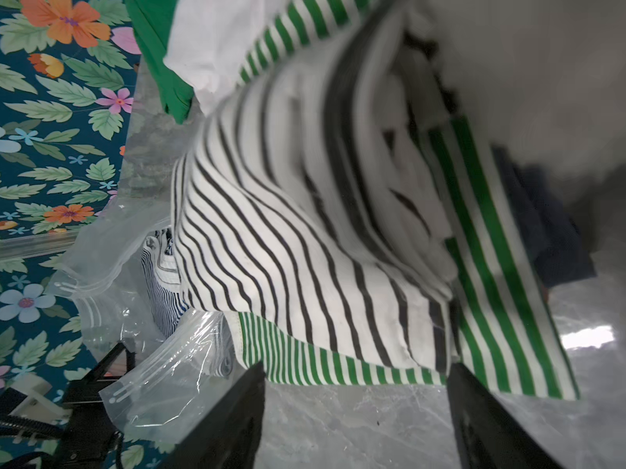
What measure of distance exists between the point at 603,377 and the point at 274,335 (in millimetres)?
198

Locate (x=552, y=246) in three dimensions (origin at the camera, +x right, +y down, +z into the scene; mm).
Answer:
(113, 6, 110)

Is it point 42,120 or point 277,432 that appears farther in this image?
point 42,120

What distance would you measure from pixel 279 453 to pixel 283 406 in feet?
0.28

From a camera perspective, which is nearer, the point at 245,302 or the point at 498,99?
the point at 498,99

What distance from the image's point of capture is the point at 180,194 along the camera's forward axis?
0.655 feet

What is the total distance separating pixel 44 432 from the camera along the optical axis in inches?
15.20

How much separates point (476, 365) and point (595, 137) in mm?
114

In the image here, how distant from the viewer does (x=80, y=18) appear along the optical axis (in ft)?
1.34

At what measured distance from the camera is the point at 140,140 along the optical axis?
52.1 centimetres

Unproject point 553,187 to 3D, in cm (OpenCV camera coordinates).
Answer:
(12.2, -2.2, 11.9)

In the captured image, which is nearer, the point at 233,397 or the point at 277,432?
the point at 233,397

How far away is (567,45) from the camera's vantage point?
106 millimetres

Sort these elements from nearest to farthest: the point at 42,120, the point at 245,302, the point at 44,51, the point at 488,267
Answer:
1. the point at 488,267
2. the point at 245,302
3. the point at 44,51
4. the point at 42,120

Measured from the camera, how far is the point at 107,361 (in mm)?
452

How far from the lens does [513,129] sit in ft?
0.41

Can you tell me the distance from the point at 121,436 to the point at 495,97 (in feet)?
1.86

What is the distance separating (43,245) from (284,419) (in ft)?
2.72

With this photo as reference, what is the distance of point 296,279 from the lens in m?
0.14

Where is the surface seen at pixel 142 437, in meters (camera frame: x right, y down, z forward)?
(-0.191, 0.216, 0.331)

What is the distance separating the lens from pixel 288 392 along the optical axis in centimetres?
33.4

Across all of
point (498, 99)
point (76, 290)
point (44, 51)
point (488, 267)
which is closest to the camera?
point (488, 267)

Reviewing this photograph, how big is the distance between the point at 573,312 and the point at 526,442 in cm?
11.2
